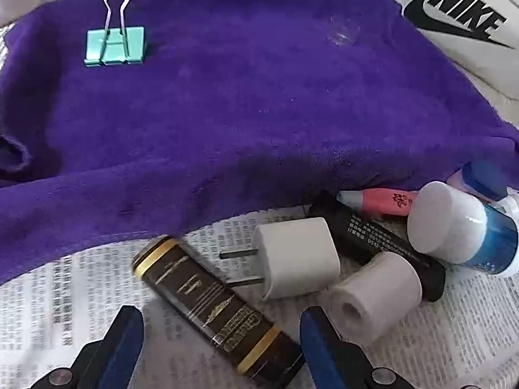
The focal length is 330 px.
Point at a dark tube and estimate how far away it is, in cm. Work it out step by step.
Location: (219, 315)
Endpoints: (201, 334), (235, 293)
Size in pixels = sqrt((235 - 201)**2 + (334 - 293)**2) = 53 px
Actual size ~ 2.1 cm
Depth = focal length * actual size / size in pixels = 330 * 2.1 / 53 = 13.1 cm
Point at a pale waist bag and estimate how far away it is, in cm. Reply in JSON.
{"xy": [456, 9], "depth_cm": 21.9}
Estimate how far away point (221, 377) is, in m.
0.117
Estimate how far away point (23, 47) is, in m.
0.165
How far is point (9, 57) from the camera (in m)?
0.159
